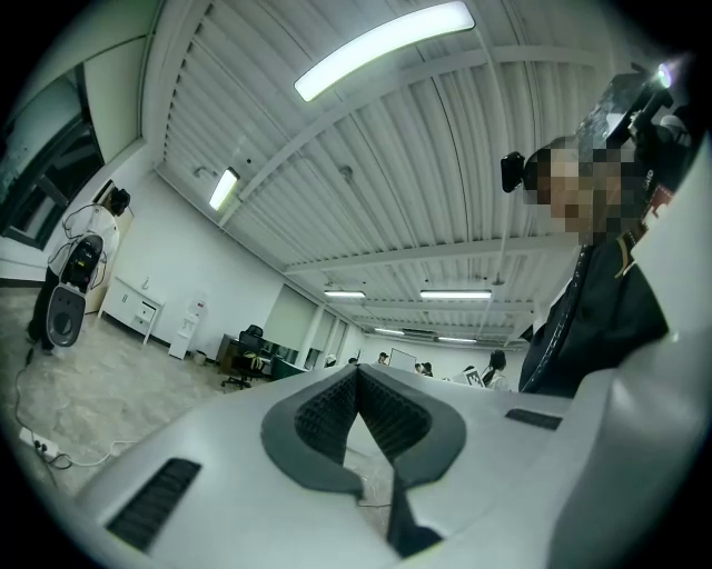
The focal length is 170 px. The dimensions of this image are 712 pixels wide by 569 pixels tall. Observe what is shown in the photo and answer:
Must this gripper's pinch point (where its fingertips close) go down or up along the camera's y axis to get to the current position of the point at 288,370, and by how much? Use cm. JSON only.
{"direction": "down", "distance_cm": 204.4}

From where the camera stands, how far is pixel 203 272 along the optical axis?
9.379 feet

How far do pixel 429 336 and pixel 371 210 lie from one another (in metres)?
4.46

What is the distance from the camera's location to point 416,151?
1.27 m

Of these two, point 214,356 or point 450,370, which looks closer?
point 214,356

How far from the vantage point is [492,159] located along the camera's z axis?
3.449 ft

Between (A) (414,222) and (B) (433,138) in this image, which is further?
(A) (414,222)

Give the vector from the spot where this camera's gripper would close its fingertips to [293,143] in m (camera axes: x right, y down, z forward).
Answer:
(-0.607, -1.396, 1.168)

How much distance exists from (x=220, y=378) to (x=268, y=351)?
1.89 metres

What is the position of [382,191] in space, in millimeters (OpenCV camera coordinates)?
(301, -1055, 1768)

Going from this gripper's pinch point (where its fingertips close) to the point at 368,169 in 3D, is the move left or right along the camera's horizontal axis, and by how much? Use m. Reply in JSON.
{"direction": "right", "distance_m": 0.130}

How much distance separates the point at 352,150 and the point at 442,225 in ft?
4.48

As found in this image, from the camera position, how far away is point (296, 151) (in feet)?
4.97

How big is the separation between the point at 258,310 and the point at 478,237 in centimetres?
474.6

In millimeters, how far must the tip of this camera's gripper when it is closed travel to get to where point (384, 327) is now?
5603

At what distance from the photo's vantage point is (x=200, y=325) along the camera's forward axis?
276.6cm

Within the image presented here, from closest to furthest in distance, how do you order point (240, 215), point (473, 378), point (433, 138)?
point (473, 378) → point (433, 138) → point (240, 215)

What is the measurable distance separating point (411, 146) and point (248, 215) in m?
2.99

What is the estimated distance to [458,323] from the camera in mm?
4466

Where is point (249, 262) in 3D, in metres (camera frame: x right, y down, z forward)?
(-2.623, -0.519, 3.747)

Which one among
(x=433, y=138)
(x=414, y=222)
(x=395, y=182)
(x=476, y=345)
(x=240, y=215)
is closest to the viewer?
(x=433, y=138)

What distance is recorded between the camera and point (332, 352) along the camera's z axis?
5375 millimetres

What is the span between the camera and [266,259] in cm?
393.0

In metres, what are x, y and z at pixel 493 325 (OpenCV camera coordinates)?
(3.711, 1.119, 3.726)

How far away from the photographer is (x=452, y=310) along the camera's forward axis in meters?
3.54

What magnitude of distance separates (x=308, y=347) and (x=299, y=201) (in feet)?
14.60

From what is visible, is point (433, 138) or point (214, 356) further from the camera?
point (214, 356)
